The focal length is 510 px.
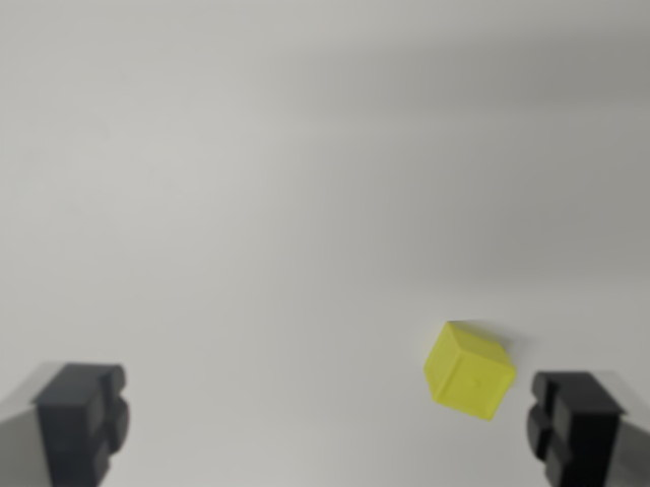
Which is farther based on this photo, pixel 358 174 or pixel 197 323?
pixel 197 323

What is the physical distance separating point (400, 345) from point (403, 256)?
8.9cm

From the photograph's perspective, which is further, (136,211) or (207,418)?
(207,418)

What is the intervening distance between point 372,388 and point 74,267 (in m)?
0.299

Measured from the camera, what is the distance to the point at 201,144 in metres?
0.439

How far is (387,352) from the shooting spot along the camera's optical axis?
0.489 metres

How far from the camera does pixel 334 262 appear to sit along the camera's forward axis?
0.465m

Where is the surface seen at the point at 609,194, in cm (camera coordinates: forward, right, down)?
(44.5, 23.8, -4.4)

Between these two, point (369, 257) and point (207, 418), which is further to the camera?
point (207, 418)

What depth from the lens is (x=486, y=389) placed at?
438mm

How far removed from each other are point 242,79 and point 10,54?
191 millimetres

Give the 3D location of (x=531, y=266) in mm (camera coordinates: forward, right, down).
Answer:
(463, 178, 19)

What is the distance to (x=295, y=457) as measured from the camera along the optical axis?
0.521m

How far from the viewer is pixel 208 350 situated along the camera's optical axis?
490 millimetres

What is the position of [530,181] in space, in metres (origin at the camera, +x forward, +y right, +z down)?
(0.442, 0.169, -0.055)

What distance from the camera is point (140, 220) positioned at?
18.03 inches

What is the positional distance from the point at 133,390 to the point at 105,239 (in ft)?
0.493

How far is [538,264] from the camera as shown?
46.2 cm

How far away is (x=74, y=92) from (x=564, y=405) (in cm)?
45.1

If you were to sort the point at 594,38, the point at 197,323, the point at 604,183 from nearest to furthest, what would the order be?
the point at 594,38
the point at 604,183
the point at 197,323

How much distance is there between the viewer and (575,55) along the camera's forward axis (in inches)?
16.30

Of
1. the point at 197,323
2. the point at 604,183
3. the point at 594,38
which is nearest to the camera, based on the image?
the point at 594,38

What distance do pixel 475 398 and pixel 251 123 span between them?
302mm
